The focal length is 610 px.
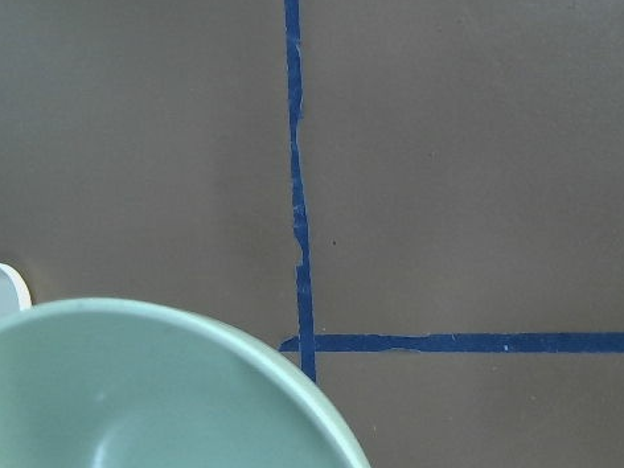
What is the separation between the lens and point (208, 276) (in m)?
0.392

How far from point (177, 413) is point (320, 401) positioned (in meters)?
0.044

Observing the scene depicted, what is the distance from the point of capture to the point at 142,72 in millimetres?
420

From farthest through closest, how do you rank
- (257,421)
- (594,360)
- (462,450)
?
(462,450), (594,360), (257,421)

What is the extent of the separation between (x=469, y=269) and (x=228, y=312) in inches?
6.05

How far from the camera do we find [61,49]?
454 millimetres

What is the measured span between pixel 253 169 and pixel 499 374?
18.6 cm

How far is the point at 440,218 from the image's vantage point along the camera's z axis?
0.326m

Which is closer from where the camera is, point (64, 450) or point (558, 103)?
point (64, 450)

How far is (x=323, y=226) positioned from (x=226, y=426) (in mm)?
185

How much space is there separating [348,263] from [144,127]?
6.86 inches

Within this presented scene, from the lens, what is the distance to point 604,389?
0.945 ft

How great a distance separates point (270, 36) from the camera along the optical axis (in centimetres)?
37.6

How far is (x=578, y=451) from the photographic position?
29.3 cm

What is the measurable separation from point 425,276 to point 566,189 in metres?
0.085

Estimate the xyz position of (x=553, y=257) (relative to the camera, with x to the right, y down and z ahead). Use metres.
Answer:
(0.120, 0.012, 0.300)

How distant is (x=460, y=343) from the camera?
1.048 feet

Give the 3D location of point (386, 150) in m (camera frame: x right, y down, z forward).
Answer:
(0.042, -0.047, 0.341)

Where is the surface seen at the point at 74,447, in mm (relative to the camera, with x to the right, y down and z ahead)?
(-73, 66, 191)

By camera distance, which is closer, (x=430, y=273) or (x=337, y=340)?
(x=430, y=273)

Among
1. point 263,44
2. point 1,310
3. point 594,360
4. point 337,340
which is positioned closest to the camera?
point 594,360

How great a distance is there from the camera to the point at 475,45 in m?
0.320
